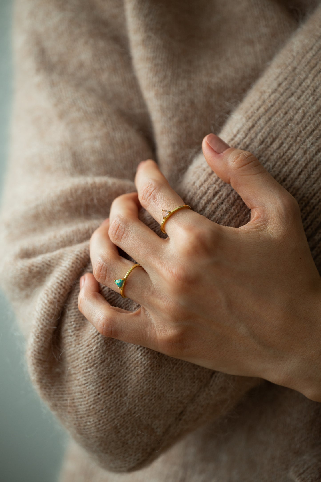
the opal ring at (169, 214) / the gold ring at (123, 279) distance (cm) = 4.4
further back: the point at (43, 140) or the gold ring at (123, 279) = point at (43, 140)
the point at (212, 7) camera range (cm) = 32.7
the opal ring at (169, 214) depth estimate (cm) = 23.9
